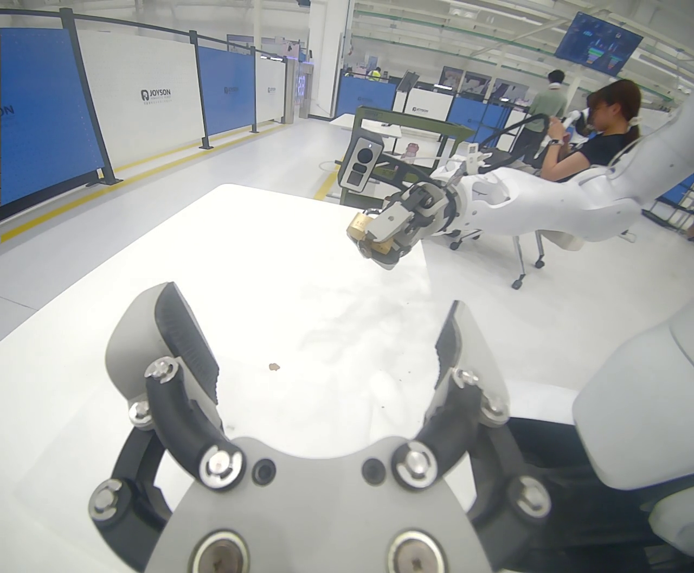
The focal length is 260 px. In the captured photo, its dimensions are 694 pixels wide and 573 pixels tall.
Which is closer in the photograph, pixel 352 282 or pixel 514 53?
pixel 352 282

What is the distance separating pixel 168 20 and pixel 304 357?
4978 mm

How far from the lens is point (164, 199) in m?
2.00

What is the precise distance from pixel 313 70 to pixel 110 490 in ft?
19.38

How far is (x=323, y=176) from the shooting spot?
3.10m

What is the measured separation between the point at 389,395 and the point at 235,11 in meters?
6.01

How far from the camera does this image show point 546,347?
4.328 feet

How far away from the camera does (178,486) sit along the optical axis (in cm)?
21.9

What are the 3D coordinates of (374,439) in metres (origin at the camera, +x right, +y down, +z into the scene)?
(0.051, 0.165, 0.282)

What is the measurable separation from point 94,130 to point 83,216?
735 mm

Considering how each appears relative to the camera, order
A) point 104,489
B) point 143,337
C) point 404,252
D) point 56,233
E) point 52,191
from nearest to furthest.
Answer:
point 104,489, point 143,337, point 404,252, point 56,233, point 52,191

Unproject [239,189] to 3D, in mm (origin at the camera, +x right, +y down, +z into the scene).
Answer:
(-259, -292, 755)

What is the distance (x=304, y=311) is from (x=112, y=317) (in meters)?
0.27

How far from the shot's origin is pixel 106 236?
5.072 feet

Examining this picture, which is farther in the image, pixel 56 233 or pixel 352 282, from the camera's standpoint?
pixel 56 233

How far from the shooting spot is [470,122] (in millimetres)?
4411

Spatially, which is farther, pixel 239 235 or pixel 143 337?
pixel 239 235

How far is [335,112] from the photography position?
4982 millimetres

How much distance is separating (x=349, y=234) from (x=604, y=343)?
6.592ft

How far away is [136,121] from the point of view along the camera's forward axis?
2176 mm

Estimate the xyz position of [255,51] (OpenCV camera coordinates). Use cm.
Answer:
(-106.4, -346.8, 358.7)

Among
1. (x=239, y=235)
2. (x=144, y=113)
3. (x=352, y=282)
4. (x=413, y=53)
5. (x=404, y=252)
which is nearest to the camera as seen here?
(x=404, y=252)

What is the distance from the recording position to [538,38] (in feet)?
12.04
